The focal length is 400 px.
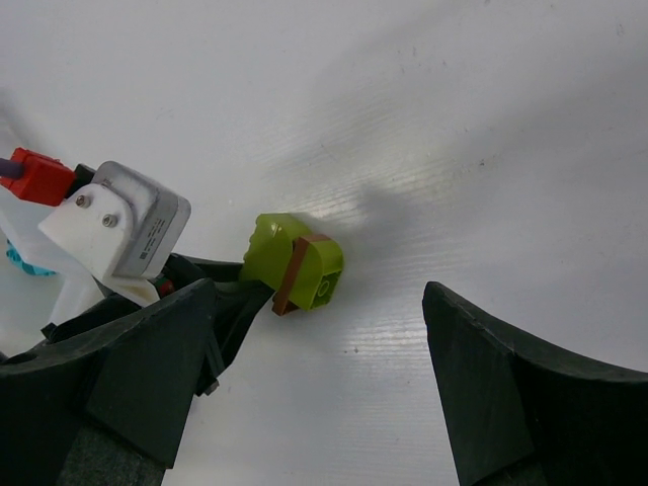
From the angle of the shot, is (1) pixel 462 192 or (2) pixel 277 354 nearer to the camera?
(1) pixel 462 192

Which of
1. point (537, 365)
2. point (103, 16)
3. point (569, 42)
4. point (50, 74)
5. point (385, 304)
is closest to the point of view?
point (537, 365)

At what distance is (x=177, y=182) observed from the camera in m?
0.387

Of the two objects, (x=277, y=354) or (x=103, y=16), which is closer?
(x=277, y=354)

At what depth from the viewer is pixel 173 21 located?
373 mm

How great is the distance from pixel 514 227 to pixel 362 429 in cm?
19.0

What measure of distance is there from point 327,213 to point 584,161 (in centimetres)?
17.1

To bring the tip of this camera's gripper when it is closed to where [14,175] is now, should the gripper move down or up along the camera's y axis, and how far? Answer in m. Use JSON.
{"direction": "up", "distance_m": 0.044}

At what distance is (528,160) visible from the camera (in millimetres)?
238

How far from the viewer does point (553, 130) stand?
23.0 centimetres

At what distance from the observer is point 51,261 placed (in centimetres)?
40.2

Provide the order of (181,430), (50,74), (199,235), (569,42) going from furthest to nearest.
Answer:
(50,74), (199,235), (569,42), (181,430)

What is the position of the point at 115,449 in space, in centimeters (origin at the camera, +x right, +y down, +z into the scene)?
(-4.6, 4.5, 8.5)

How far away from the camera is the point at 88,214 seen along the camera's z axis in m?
0.166

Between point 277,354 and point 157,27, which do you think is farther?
point 157,27

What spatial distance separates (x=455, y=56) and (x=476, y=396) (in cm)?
22.6

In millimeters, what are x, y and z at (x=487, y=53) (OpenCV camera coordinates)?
(97, -116, 244)

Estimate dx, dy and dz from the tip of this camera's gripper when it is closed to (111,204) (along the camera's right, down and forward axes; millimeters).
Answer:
(-85, -34, 14)

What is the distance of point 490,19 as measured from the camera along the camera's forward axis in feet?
0.792

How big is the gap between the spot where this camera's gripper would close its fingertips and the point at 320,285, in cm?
13.5

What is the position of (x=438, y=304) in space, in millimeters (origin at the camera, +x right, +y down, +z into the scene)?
(35, 21, 129)

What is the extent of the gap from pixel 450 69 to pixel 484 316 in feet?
0.661

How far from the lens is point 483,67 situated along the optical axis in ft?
0.805

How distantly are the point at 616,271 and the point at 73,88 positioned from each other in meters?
0.558

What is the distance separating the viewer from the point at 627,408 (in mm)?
47

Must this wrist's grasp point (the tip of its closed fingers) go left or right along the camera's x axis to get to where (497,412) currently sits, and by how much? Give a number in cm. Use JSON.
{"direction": "right", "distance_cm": 4.0}

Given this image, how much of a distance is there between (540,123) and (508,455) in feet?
0.691
